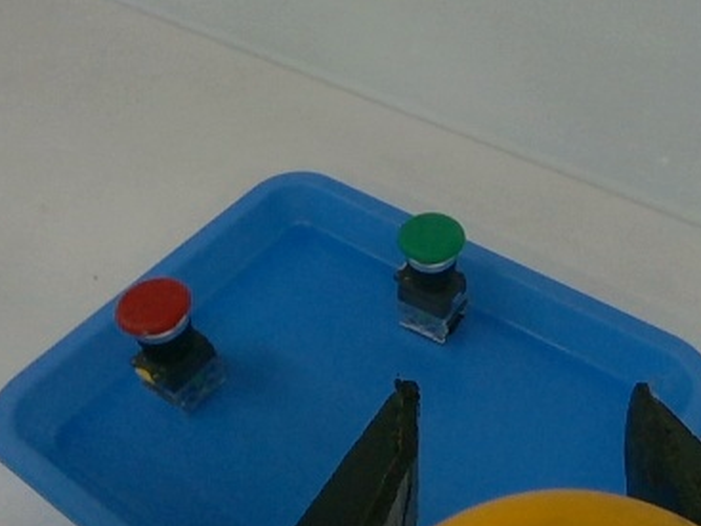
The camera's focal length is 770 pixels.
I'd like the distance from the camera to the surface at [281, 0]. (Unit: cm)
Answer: Around 70.4 centimetres.
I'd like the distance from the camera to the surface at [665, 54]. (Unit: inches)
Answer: About 20.0 inches.
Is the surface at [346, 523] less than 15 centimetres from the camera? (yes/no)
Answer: Yes
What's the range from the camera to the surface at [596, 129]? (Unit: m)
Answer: Maybe 0.558 metres.
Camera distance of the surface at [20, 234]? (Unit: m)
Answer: The depth is 0.574 metres.
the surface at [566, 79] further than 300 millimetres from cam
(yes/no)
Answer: Yes
